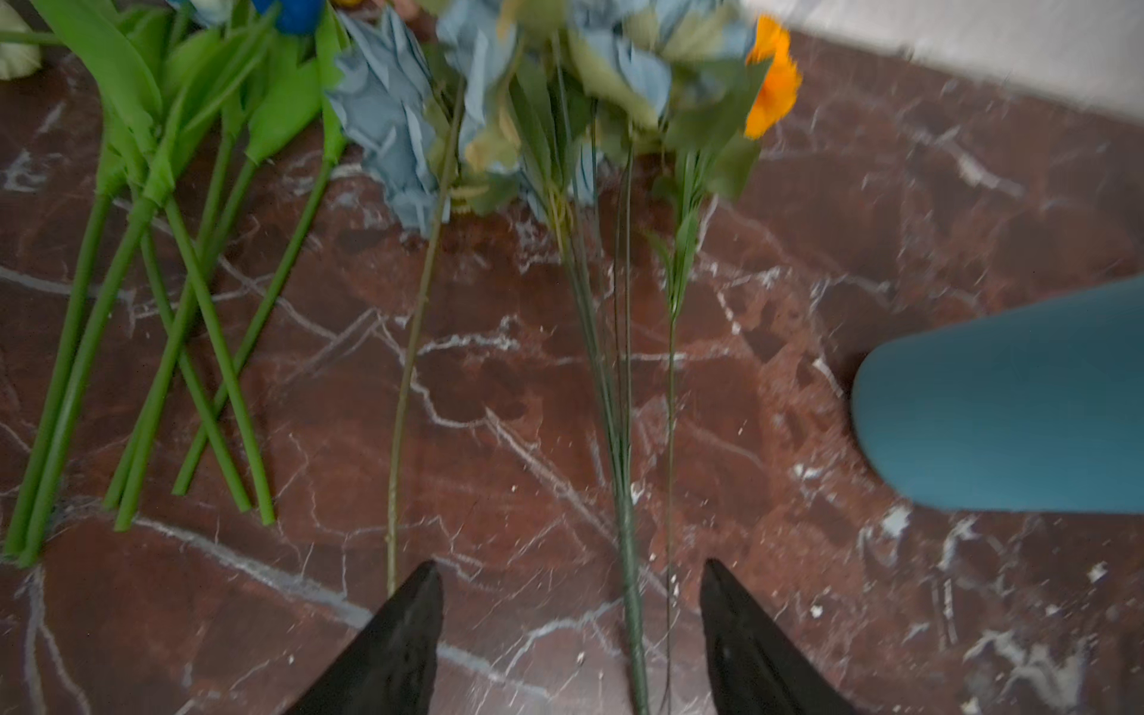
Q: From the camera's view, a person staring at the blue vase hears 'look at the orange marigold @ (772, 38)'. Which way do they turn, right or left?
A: left
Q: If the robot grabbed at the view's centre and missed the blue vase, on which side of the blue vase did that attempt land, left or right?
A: left
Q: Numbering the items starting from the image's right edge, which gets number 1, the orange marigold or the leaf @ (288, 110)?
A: the orange marigold
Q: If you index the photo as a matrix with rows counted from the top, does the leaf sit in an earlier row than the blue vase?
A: yes
